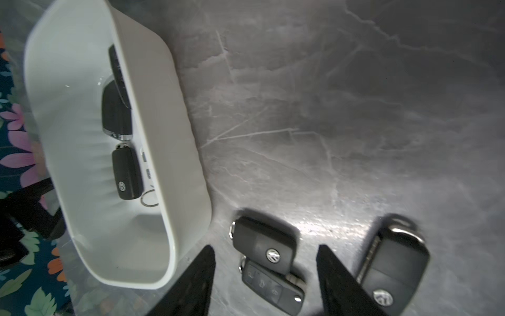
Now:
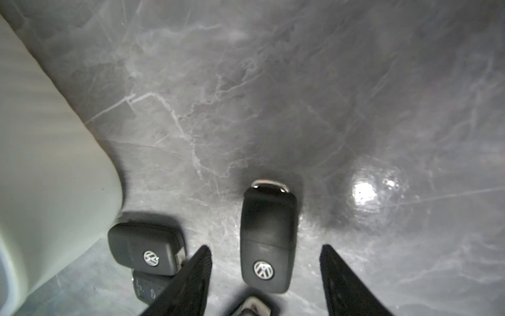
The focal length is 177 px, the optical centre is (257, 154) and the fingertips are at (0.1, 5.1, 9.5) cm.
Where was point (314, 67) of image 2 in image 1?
[476, 157]
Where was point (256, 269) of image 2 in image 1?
[375, 295]
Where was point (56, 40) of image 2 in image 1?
[245, 72]
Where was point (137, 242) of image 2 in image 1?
[266, 240]
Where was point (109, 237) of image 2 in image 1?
[237, 226]
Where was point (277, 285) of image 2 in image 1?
[391, 312]
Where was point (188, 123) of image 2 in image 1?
[339, 163]
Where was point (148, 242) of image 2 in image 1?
[276, 243]
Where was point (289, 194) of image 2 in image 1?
[423, 245]
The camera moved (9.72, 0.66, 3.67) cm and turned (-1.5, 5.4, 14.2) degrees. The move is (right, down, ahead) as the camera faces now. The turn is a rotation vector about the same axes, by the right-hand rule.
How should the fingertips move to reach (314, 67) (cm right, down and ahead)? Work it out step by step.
Same point in image 1: (476, 157)
Lens distortion: small
Corrected for the turn = (476, 157) rotated by (1.5, -5.4, -14.2) degrees = (433, 106)
Parallax in x = 433 - 314 = 119 px
Pixels from centre = 433 - 257 = 176 px
Depth = (focal length * move right - pixels from centre * move ahead) / parallax = (177 * 9.72 - 176 * 3.67) / 119 = (1720.44 - 645.92) / 119 = 1074.52 / 119 = 9.0 cm
Right of the camera: about 2.9 cm
Down from the camera: about -4.1 cm
From the fingertips = (right, down, depth) - fingertips = (2.9, -4.1, 9.0) - (0.1, 5.1, 9.5) = (2.8, -9.2, -0.5) cm
Between the fingers? no
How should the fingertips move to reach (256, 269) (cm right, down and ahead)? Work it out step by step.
Same point in image 1: (375, 295)
Lens distortion: small
Corrected for the turn = (375, 295) rotated by (1.5, -5.4, -14.2) degrees = (378, 251)
Parallax in x = 378 - 256 = 122 px
Pixels from centre = 378 - 257 = 121 px
Depth = (focal length * move right - pixels from centre * move ahead) / parallax = (177 * 9.72 - 121 * 3.67) / 122 = (1720.44 - 444.07) / 122 = 1276.37 / 122 = 10.5 cm
Right of the camera: about -0.1 cm
Down from the camera: about 6.4 cm
From the fingertips = (right, down, depth) - fingertips = (-0.1, 6.4, 10.5) - (0.1, 5.1, 9.5) = (-0.2, 1.3, 1.0) cm
Between the fingers? maybe
